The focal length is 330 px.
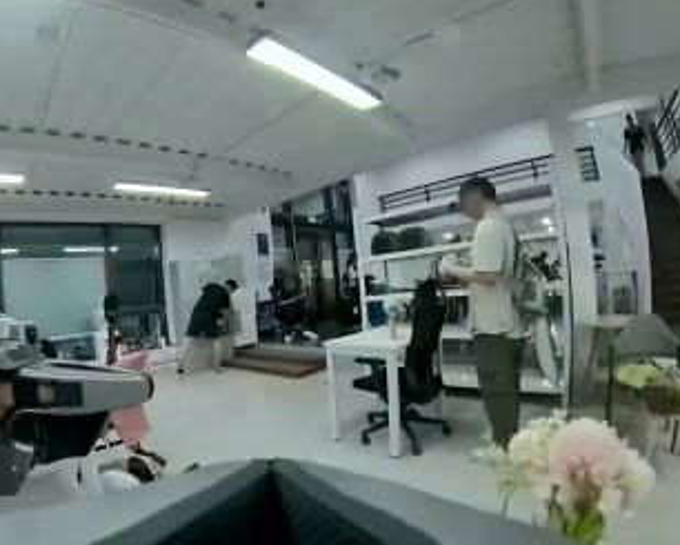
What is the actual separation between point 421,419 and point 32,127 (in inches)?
163.58

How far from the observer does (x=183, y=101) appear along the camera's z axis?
2.530 m

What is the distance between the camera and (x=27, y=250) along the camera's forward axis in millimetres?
3543

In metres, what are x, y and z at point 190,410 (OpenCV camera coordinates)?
(-1.499, 1.415, 3.012)

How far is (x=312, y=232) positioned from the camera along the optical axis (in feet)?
17.883

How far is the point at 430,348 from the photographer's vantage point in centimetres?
219.1

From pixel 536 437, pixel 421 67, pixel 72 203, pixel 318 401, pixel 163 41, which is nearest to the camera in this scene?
pixel 536 437

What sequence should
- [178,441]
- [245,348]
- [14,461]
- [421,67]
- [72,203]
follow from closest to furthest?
[14,461], [178,441], [421,67], [72,203], [245,348]

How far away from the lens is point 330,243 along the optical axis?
557.7 cm

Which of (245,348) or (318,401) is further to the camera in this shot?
(245,348)

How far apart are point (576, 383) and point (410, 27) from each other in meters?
2.984

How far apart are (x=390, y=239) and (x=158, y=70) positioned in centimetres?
264.7

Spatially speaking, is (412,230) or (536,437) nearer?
(536,437)

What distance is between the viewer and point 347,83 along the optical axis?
212.6 cm

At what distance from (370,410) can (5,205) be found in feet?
17.352

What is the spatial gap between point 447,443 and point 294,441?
3.623 ft

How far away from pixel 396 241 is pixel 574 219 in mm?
1684

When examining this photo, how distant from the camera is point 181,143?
10.705ft

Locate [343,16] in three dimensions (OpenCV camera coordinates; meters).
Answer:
(0.082, -1.676, 1.957)

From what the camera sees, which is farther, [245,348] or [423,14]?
[245,348]

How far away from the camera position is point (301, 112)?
3.137 m

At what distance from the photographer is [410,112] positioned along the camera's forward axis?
3.447 m

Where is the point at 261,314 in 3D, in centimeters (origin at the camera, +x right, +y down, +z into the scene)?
(-130.6, 70.6, 545.4)
